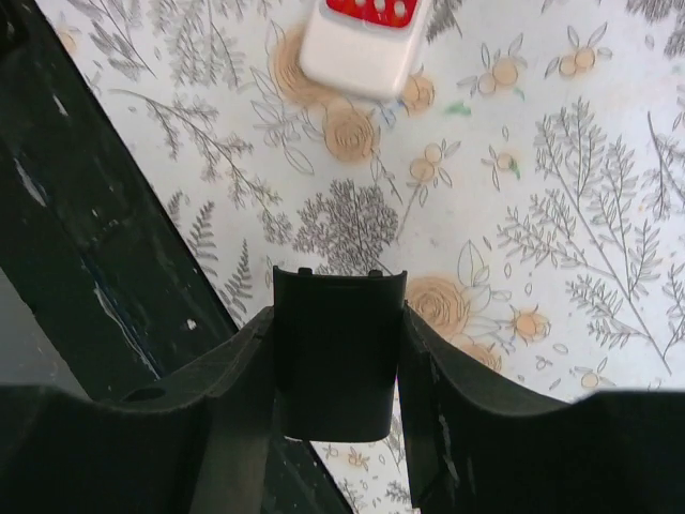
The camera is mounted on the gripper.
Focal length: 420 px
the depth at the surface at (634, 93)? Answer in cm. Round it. 20
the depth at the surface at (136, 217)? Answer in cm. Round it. 25
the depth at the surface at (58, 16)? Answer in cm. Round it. 23
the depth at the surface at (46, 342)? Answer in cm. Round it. 28
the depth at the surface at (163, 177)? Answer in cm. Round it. 24
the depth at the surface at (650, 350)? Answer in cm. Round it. 23
